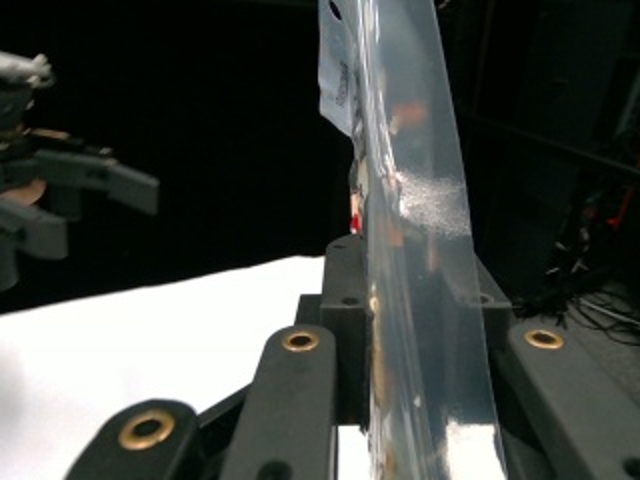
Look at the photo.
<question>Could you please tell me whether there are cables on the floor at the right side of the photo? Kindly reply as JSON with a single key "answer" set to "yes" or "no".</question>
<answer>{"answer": "yes"}</answer>
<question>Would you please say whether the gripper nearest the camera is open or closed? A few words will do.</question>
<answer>Closed on a clear package</answer>
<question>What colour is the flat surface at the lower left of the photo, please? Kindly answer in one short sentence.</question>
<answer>The flat surface is white.</answer>
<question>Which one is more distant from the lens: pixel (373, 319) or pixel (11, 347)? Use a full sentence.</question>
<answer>Of pixel (373, 319) and pixel (11, 347), the one farther from the camera is pixel (11, 347).</answer>
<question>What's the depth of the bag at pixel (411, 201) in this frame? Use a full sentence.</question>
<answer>The camera's distance to the bag at pixel (411, 201) comes out to 0.074 m.</answer>
